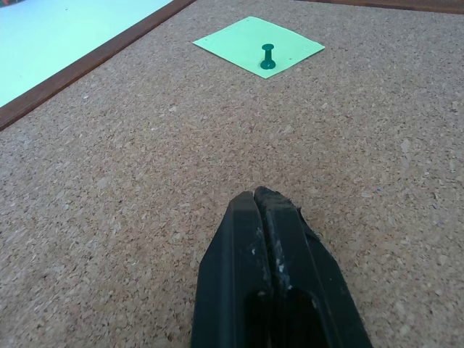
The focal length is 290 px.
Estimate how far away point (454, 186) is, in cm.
10.4
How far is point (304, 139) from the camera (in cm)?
12.6
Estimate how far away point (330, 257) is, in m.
0.07
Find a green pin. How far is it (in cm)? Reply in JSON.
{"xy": [267, 59], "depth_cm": 16.6}
